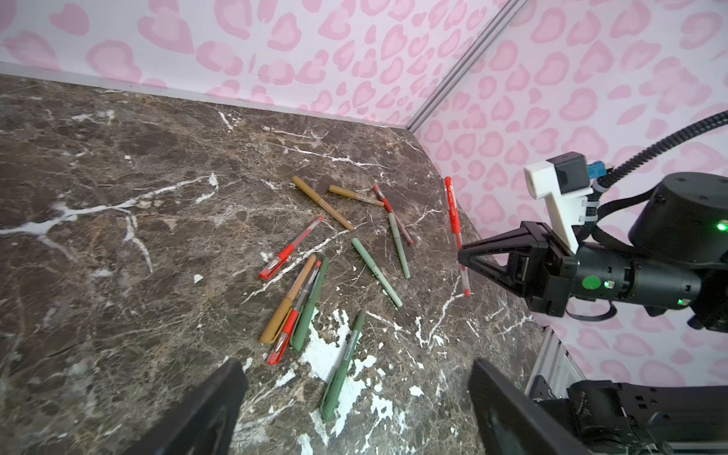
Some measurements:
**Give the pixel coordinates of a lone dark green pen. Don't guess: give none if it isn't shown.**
(344,366)

